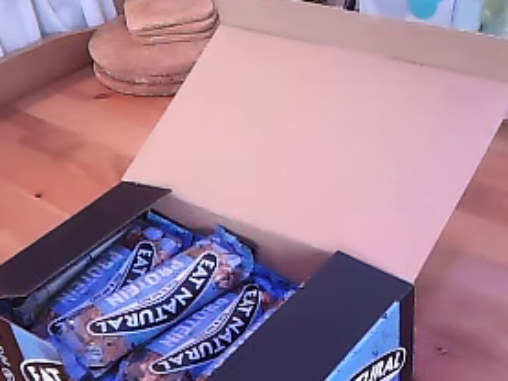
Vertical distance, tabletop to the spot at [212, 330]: 0.06 m
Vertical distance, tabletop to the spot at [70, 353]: 0.07 m
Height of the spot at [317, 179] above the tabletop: 0.11 m
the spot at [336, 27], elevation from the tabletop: 0.17 m
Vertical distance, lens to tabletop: 0.38 m
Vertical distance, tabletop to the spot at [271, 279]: 0.06 m
